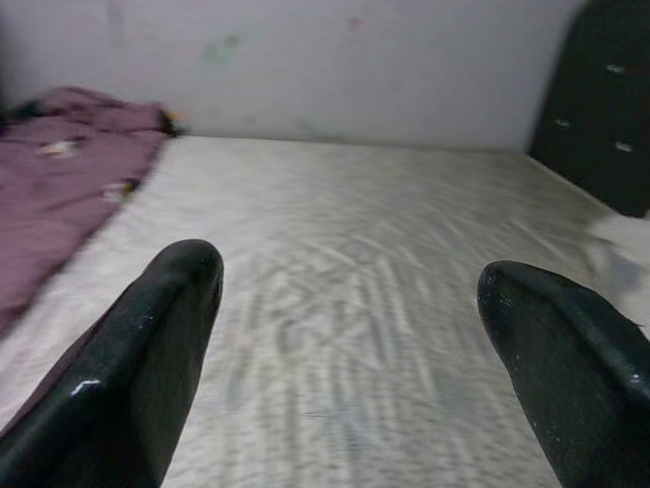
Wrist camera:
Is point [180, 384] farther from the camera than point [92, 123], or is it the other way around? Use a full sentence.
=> Of the two, point [180, 384] and point [92, 123], the farther is point [92, 123].
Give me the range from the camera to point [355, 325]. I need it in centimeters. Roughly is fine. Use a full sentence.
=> The camera is separated from point [355, 325] by 65 centimeters.
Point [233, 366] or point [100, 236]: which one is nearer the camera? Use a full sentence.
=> Of point [233, 366] and point [100, 236], nearest the camera position is point [233, 366].
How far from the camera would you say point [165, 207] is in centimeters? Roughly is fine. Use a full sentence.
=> The photo places point [165, 207] at a depth of 93 centimeters.
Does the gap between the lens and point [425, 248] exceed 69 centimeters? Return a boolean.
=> true
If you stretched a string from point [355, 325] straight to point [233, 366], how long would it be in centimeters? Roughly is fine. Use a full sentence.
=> Point [355, 325] and point [233, 366] sit about 20 centimeters from each other.
